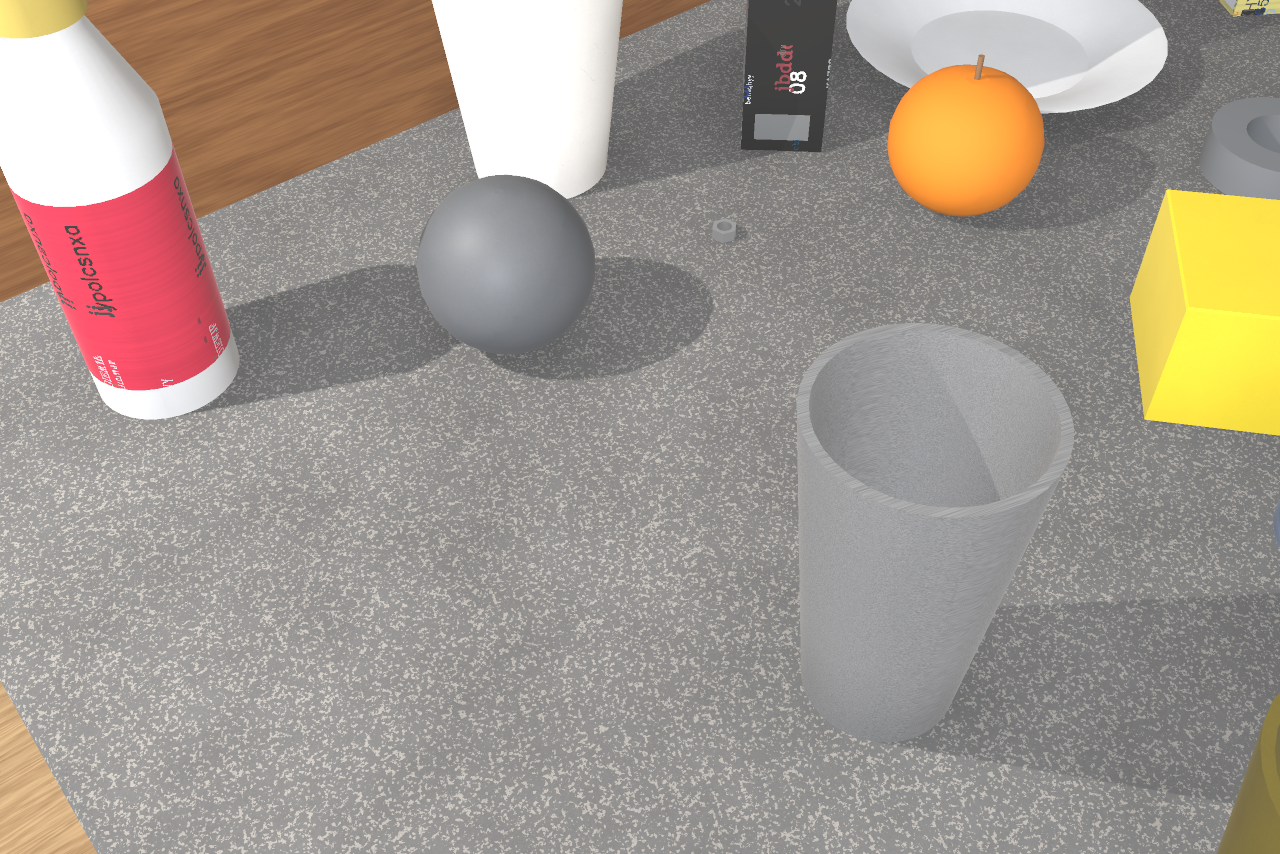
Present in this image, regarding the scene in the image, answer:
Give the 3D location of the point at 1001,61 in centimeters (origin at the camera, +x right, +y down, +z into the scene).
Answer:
(17.9, -18.1, 63.8)

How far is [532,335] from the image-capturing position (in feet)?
1.536

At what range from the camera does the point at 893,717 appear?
0.367 m

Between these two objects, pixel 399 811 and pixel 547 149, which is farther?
pixel 547 149

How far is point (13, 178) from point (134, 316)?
59mm

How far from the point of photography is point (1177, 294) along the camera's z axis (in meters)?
0.446

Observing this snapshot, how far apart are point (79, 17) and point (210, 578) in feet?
0.586

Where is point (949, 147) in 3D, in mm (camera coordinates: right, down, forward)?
(124, -112, 517)

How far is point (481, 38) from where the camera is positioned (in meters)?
0.504

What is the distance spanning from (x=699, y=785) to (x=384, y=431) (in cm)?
18.0

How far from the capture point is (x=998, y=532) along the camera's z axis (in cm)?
29.9

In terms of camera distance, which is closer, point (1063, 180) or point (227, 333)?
point (227, 333)

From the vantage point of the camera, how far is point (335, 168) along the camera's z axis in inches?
23.11

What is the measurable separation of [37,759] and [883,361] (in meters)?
1.022

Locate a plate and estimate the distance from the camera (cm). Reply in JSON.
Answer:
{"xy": [1018, 43], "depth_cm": 65.0}

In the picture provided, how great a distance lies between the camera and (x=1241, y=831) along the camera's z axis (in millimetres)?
293

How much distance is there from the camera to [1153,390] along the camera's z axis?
46.1 centimetres

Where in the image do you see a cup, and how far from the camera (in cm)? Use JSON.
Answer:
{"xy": [901, 559], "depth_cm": 30.6}

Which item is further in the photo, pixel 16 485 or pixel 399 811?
pixel 16 485
